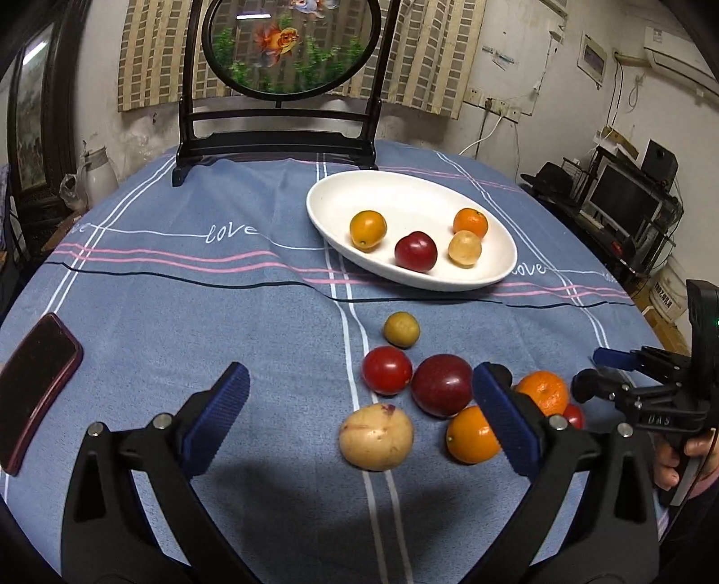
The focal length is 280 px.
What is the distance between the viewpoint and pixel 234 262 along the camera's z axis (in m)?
0.237

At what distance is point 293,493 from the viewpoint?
0.114 m

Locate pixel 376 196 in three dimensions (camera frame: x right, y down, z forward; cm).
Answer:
(2.4, -12.5, 37.6)

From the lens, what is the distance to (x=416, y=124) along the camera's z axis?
3.409 ft

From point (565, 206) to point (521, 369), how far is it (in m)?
1.158

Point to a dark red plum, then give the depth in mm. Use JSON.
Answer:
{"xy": [441, 384], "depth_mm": 151}

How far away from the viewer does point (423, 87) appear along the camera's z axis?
0.805 meters

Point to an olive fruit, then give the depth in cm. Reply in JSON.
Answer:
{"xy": [401, 329], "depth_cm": 19.6}

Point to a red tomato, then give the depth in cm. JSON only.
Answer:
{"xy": [387, 369], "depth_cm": 16.4}

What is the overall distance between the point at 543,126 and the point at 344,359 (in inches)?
62.17

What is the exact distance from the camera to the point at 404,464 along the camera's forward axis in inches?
5.42

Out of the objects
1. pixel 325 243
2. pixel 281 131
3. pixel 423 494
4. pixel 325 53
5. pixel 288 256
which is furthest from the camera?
pixel 281 131

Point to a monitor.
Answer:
(625, 202)

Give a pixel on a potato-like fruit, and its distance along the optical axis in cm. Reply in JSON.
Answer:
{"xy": [376, 437], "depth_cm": 12.6}

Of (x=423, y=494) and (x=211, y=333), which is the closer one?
(x=423, y=494)

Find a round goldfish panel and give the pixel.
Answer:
[288, 45]

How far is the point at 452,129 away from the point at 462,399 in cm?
125.1

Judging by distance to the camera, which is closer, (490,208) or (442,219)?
(442,219)

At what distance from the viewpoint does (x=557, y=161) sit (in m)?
1.175

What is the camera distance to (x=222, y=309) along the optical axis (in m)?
0.201

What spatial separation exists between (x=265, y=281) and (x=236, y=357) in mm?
75

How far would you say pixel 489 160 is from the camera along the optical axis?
1.167 m

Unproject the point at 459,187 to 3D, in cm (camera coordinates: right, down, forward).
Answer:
(19.3, -18.8, 48.4)
